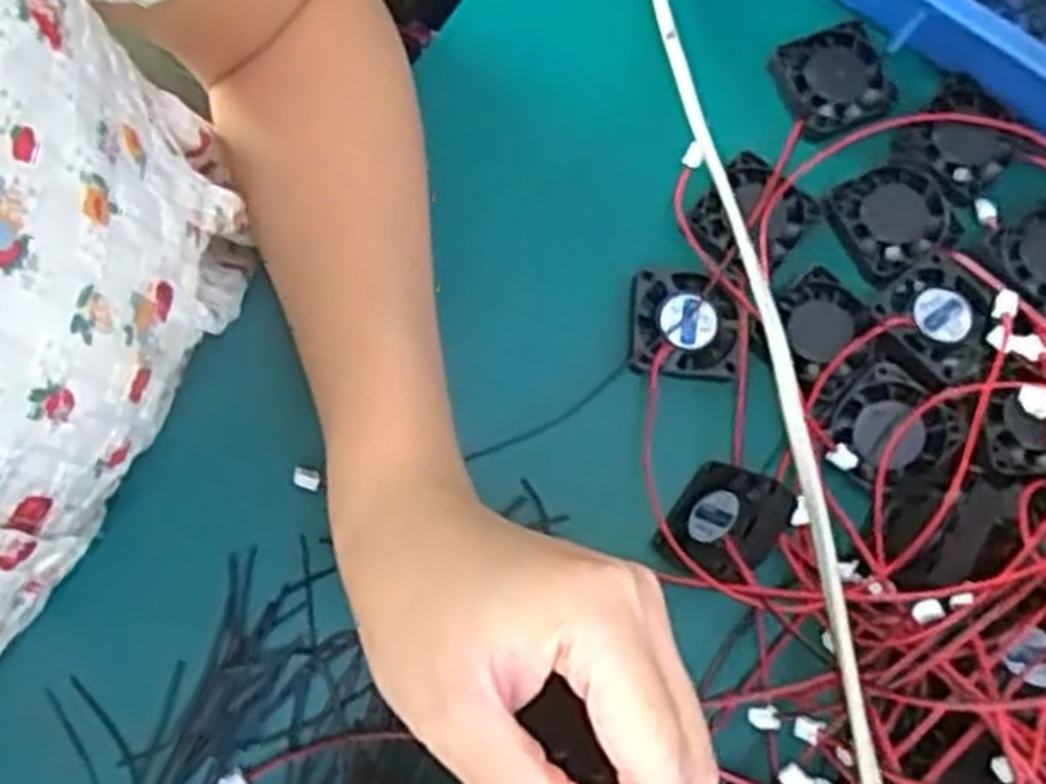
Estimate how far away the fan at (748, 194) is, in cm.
41.2
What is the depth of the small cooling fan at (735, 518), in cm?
37.6
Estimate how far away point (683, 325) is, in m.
0.401
